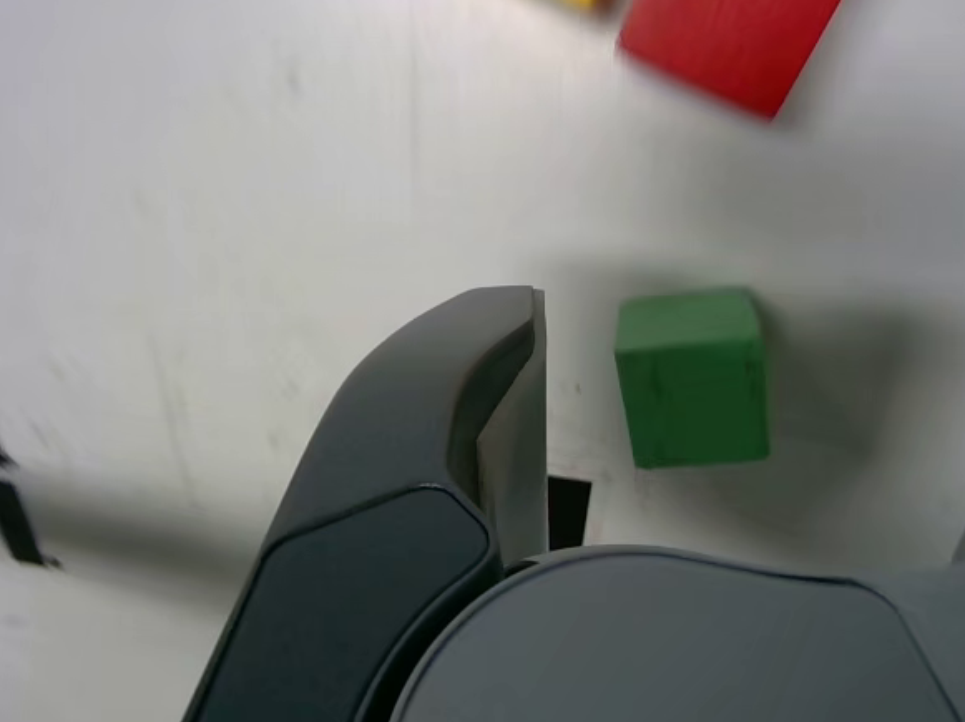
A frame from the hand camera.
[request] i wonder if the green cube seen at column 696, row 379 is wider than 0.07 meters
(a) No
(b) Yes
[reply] a
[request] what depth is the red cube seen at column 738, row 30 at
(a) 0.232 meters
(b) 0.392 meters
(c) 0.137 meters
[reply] c
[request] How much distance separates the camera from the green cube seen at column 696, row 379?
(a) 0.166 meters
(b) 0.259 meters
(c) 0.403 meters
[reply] a
